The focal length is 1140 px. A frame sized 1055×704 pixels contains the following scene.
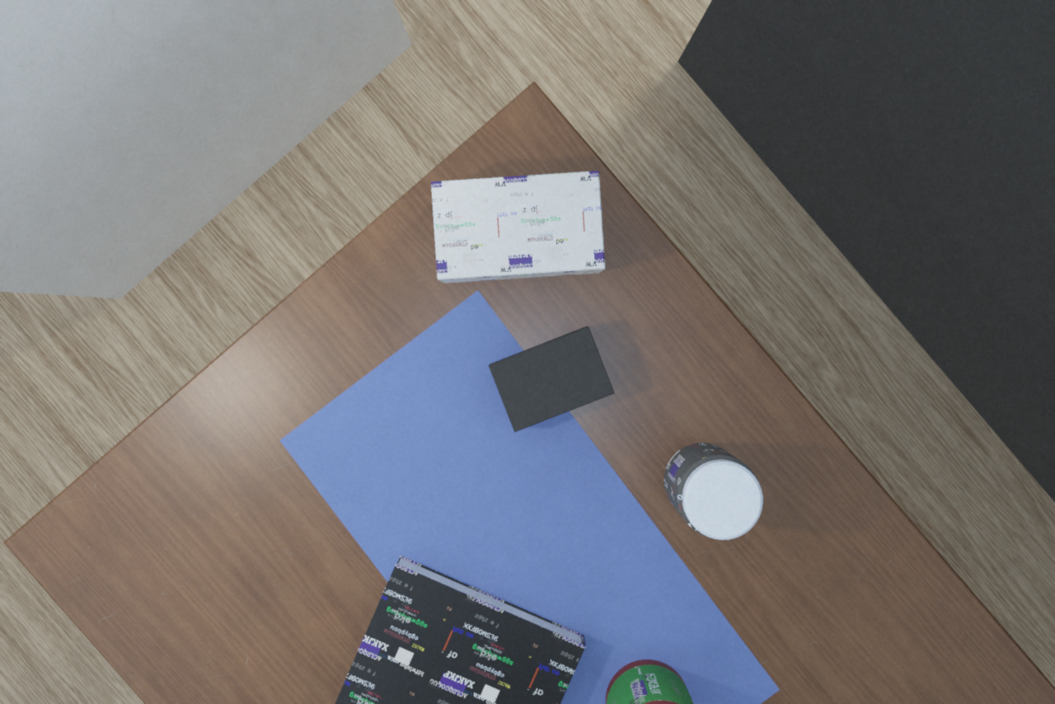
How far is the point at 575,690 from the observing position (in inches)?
36.18

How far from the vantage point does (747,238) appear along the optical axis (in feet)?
5.667

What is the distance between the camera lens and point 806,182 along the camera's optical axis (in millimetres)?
1614

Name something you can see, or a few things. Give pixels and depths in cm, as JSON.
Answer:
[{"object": "jar", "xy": [713, 490], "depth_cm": 80.4}]

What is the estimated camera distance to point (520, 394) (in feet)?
2.858

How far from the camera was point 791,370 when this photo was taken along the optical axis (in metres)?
1.732

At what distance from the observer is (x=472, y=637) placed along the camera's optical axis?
886 millimetres

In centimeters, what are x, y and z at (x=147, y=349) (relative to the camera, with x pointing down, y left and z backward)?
(-0.3, 58.0, -173.5)

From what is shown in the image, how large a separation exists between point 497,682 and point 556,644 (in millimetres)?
55

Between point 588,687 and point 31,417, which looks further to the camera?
point 31,417

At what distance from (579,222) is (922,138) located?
50.4cm

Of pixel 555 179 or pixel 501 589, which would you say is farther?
pixel 501 589

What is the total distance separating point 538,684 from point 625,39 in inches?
44.06

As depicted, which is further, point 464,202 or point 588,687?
point 588,687

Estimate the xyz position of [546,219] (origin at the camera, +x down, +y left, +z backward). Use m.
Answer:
(-0.098, -0.014, -0.837)

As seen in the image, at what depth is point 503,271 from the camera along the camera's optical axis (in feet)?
2.750

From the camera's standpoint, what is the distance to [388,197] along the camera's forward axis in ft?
5.669

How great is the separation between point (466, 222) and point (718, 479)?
0.261 metres
